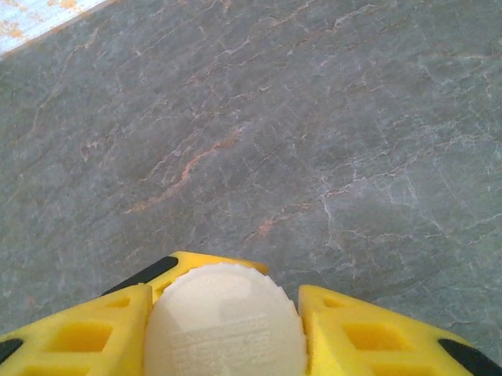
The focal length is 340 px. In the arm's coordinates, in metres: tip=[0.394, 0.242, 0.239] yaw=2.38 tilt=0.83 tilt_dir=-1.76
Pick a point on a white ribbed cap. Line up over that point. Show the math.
White ribbed cap: at (225, 327)
Spot straight below the gripper: (229, 302)
Gap right in the image ≈ 0.005 m
Gap up in the image ≈ -0.004 m
Image right, in the arm's axes = (cos(yaw), sin(yaw)) = (cos(2.38), sin(2.38)) = (-0.724, 0.690)
Image up, in the arm's axes = (-sin(yaw), cos(yaw)) = (-0.690, -0.724)
Move = gap right × image right + gap up × image up = 0.005 × (-0.724, 0.690) + (-0.004) × (-0.690, -0.724) = (-0.001, 0.006) m
Target = tip + move = (0.394, 0.242) + (-0.001, 0.006) = (0.393, 0.248) m
Distance to move = √((-0.001)² + 0.006²) = 0.006 m
Lined up before moving (within 0.02 m)? 0.006 < 0.02, so yes
